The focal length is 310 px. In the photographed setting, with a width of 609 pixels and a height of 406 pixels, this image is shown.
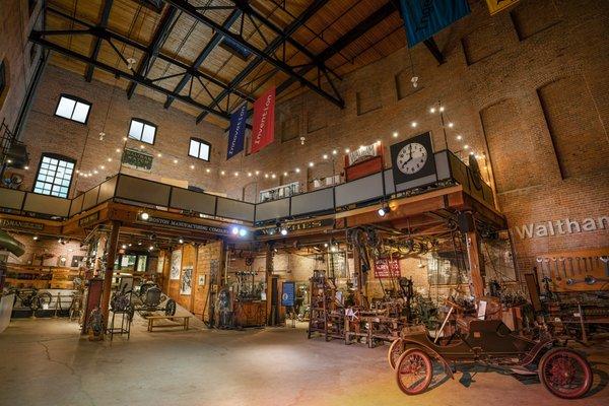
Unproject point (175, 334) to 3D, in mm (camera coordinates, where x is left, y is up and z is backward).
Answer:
(4253, -4319, -10102)

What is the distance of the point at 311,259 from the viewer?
1609cm

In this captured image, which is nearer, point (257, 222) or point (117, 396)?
point (117, 396)

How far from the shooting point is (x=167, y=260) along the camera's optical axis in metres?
16.5

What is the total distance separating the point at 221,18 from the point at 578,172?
14.1 metres

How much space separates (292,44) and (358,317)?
466 inches

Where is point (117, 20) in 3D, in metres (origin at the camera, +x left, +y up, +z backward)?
(8.13, 7.91, -13.35)

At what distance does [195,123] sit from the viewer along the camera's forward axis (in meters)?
20.5

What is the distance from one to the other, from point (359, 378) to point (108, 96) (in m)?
19.2

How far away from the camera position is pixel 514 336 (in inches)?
188

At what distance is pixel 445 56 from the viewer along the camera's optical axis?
13.0m

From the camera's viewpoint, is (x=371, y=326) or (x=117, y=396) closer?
(x=117, y=396)

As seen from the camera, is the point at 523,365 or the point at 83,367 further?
the point at 83,367

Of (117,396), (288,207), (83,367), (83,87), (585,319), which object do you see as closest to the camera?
(117,396)

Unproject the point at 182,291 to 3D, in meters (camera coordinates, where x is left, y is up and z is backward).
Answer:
(5.84, -4.24, -14.69)

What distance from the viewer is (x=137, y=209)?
10.2m

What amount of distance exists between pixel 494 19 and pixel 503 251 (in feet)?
29.1

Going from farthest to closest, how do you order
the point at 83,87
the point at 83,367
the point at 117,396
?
the point at 83,87, the point at 83,367, the point at 117,396

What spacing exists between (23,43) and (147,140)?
26.3ft

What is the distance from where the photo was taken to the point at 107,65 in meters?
14.6

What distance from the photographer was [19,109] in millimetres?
12930

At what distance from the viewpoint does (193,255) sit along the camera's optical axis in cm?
1458

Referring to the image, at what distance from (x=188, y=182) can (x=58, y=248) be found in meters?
7.18
